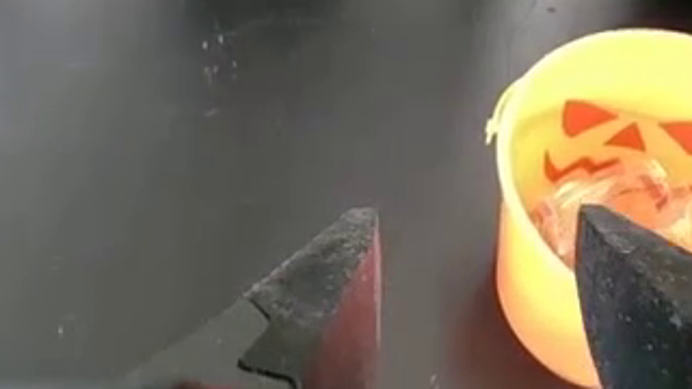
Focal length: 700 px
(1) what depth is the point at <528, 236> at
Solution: ~10.3 inches
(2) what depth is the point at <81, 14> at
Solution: ~18.1 inches
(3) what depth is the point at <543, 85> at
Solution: ~11.7 inches
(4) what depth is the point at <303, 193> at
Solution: ~15.4 inches
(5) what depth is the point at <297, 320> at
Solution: ~2.8 inches
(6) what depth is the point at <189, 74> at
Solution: ~17.1 inches
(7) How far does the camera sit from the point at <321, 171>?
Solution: ~15.7 inches
